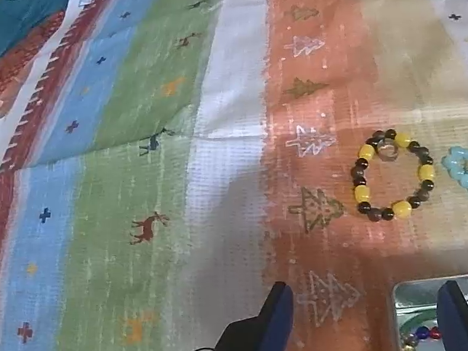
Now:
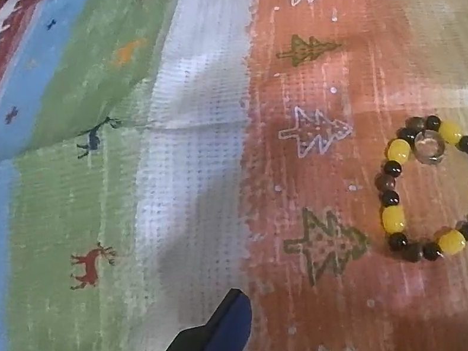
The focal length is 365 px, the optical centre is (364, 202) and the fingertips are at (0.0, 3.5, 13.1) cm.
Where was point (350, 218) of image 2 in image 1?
[333, 194]
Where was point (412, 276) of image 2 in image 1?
[374, 230]
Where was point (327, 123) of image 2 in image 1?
[319, 136]
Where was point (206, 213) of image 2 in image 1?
[236, 191]
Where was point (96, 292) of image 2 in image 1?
[150, 245]
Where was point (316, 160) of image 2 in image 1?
[310, 158]
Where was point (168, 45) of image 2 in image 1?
[205, 83]
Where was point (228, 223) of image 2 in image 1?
[252, 196]
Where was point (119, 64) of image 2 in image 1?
[166, 94]
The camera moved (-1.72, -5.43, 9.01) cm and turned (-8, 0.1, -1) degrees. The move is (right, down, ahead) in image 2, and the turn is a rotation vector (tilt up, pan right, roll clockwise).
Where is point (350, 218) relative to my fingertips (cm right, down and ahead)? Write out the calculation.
In image 1: (333, 194)
Lens distortion: small
Corrected for the turn = (333, 194) rotated by (8, -0.1, 1) degrees = (333, 142)
Parallax in y = 142 - 218 = -76 px
Pixels from centre = 142 - 202 = -60 px
Depth = (focal length * move down - pixels from centre * move ahead) / parallax = (365 * (-5.43) - (-60) * 9.01) / (-76) = (-1981.95 - (-540.6)) / (-76) = -1441.35 / (-76) = 19.0 cm
Right of the camera = (x - centre x) * depth / focal length = (350 - 364) * 19.0 / 365 = -0.7 cm
Down from the camera = (y - centre y) * depth / focal length = (218 - 202) * 19.0 / 365 = 0.8 cm
Offset = (right, down, depth) - fingertips = (-0.7, 0.8, 19.0) - (0.0, 3.5, 13.1) = (-0.7, -2.7, 5.9) cm
Would the fingertips close on that exact spot? no
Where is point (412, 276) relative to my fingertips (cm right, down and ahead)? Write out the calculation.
In image 1: (374, 230)
Lens distortion: small
Corrected for the turn = (374, 230) rotated by (8, -0.1, 1) degrees = (373, 179)
Parallax in y = 179 - 276 = -97 px
Pixels from centre = 179 - 202 = -23 px
Depth = (focal length * move down - pixels from centre * move ahead) / parallax = (365 * (-5.43) - (-23) * 9.01) / (-97) = (-1981.95 - (-207.23)) / (-97) = -1774.72 / (-97) = 18.3 cm
Right of the camera ~ 2.5 cm
Down from the camera ~ 3.8 cm
Offset = (right, down, depth) - fingertips = (2.5, 3.8, 18.3) - (0.0, 3.5, 13.1) = (2.5, 0.3, 5.2) cm
Would the fingertips close on that exact spot? no
